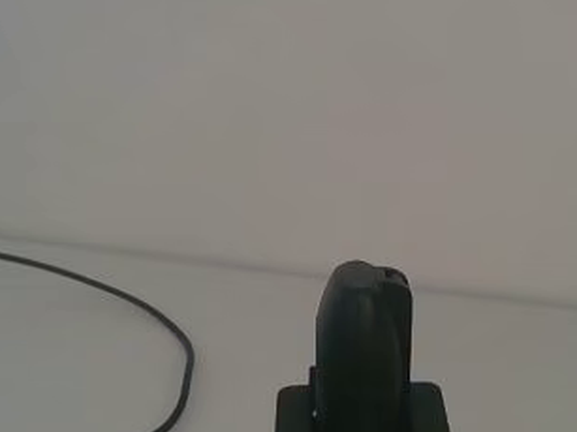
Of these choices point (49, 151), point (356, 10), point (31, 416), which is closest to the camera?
point (31, 416)

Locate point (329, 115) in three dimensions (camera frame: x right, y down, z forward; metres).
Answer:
(0.029, -0.069, 0.518)

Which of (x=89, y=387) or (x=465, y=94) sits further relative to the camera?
(x=465, y=94)

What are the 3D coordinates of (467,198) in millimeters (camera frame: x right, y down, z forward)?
(126, -12, 515)

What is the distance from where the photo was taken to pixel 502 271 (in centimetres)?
52.5

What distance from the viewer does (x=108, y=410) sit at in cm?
38.9

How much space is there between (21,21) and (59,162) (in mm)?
106

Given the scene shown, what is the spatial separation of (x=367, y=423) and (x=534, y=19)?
0.368 metres

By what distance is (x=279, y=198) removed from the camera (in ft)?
1.824

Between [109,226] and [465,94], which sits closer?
[465,94]

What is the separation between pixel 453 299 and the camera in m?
0.487

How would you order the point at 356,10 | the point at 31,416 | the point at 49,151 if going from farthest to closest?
the point at 49,151 > the point at 356,10 > the point at 31,416

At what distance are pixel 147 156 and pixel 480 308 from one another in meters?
0.270

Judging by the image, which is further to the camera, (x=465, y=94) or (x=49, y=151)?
(x=49, y=151)

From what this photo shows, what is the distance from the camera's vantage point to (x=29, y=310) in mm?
479

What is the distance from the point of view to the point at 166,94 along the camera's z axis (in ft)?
1.779

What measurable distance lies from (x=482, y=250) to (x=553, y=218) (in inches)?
2.14

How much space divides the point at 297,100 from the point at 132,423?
24.9 cm

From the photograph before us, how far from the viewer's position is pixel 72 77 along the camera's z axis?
0.555 metres

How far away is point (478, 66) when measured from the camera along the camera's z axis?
476 mm

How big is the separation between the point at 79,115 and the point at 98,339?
7.62 inches

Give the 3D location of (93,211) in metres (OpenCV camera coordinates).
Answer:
(-0.154, -0.003, 0.597)

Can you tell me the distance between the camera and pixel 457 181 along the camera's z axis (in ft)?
1.682
